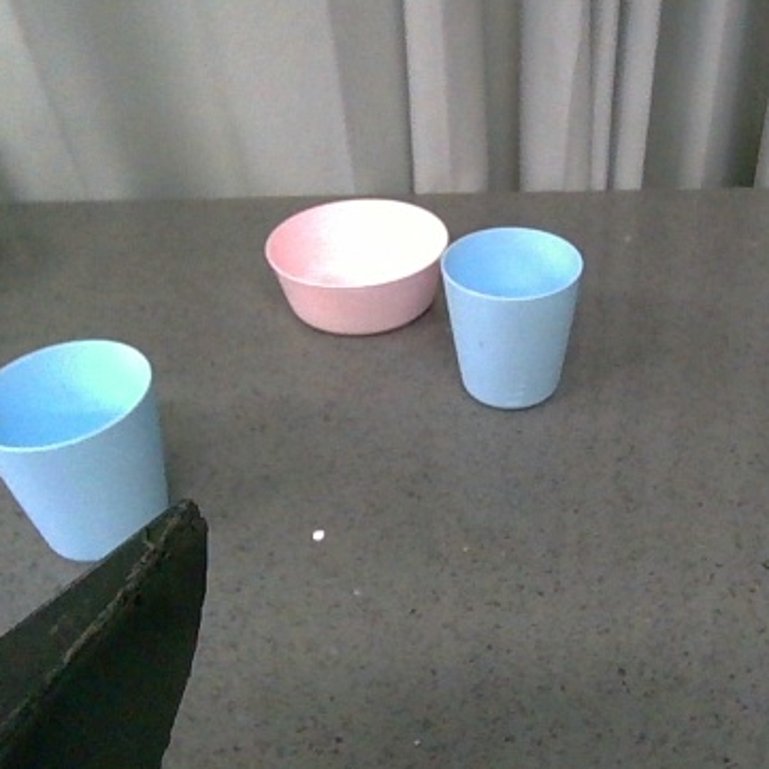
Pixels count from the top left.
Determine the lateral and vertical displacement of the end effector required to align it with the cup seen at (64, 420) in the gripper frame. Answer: 210 millimeters to the left, 171 millimeters down
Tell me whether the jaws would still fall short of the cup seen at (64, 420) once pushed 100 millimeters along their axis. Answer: yep
